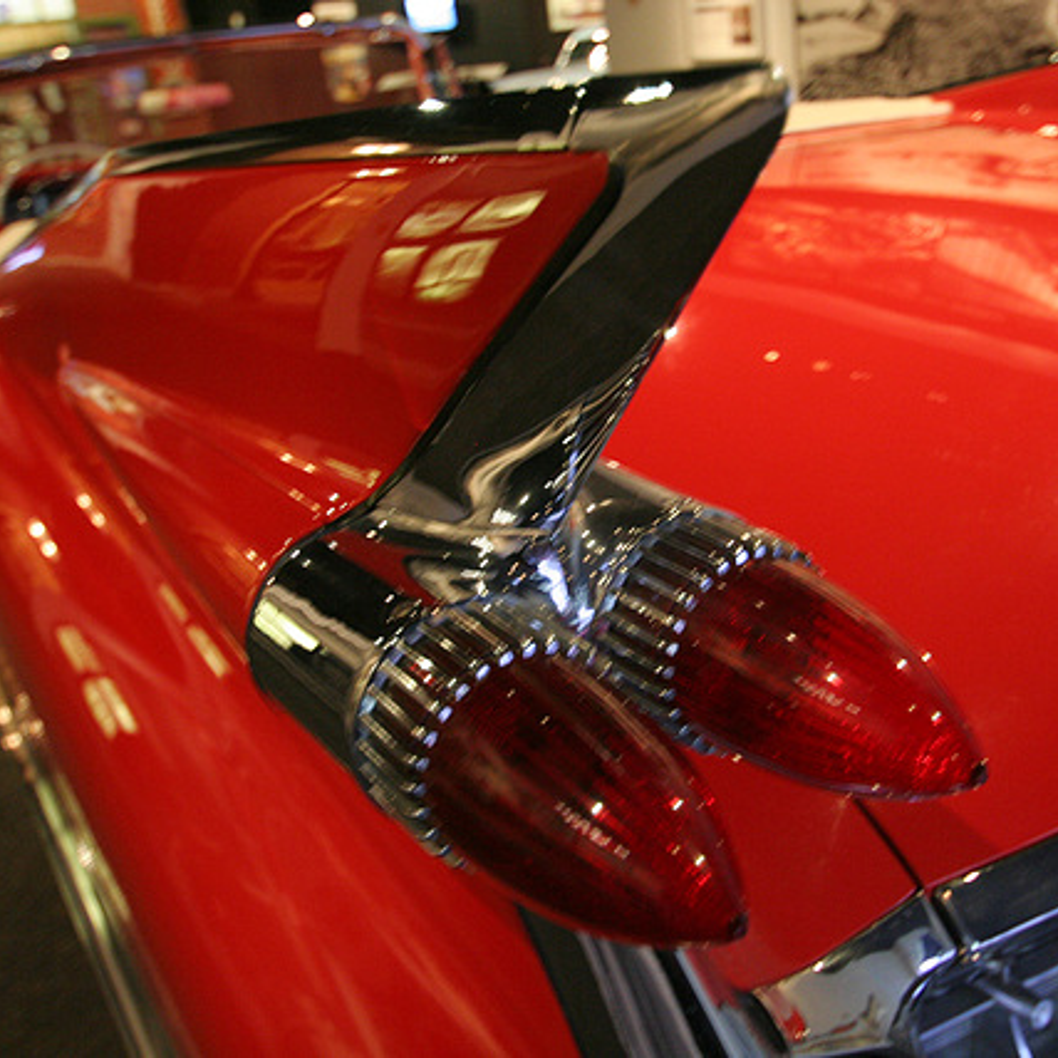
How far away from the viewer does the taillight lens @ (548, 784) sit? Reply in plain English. 646 millimetres.
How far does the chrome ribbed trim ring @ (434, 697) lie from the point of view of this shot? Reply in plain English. Around 645 millimetres.
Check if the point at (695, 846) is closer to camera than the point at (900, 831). yes
